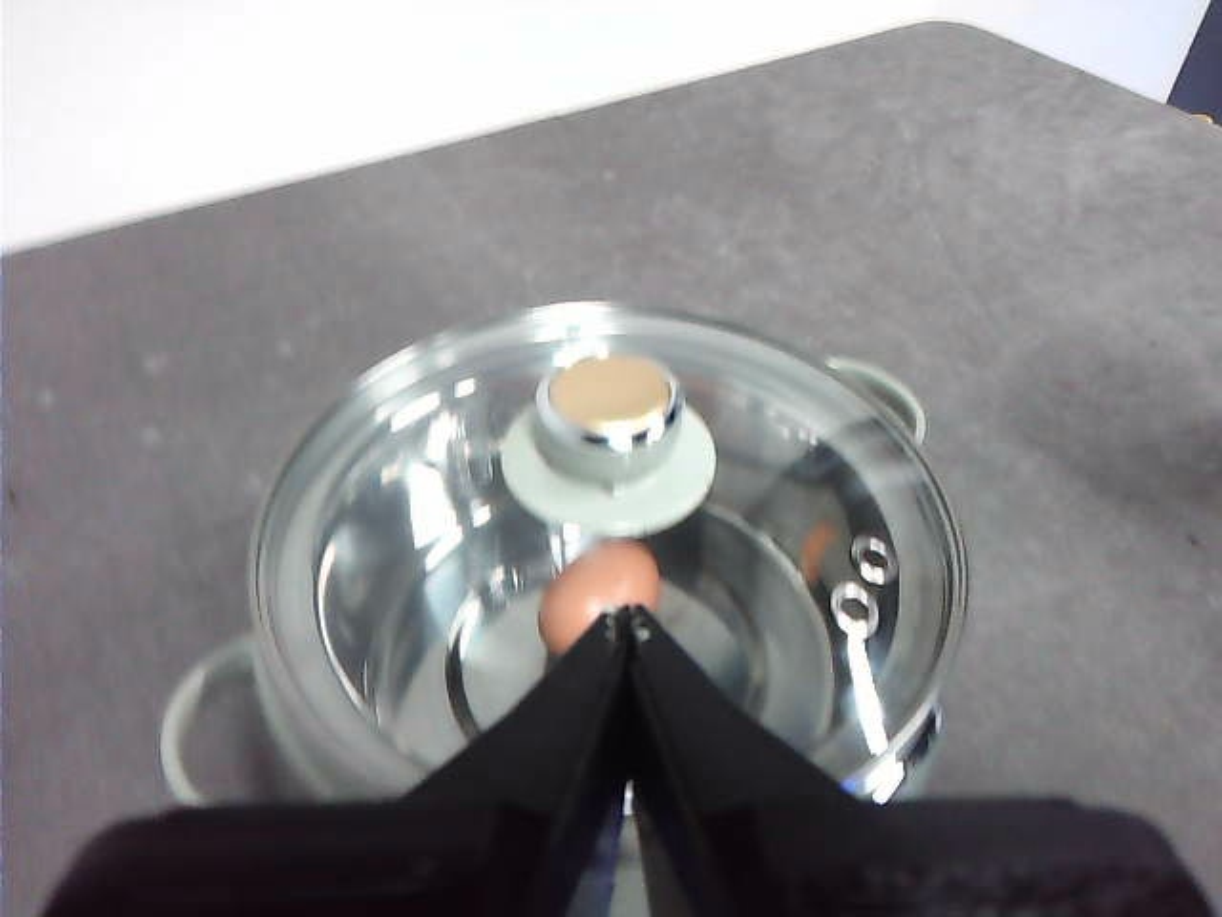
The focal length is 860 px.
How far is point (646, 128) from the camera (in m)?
0.82
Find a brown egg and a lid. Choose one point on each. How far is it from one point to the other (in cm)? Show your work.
Brown egg: pixel (598, 589), depth: about 29.3 cm
Lid: pixel (764, 478), depth: about 37.9 cm
Gap in the image plane: about 7.9 cm
Depth gap = 37.9 - 29.3 = 8.6 cm
Straight-line distance = sqrt(gap in the image plane^2 + depth gap^2) = sqrt(7.9^2 + 8.6^2) = 11.7 cm
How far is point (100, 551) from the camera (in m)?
0.47
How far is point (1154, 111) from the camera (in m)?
0.85
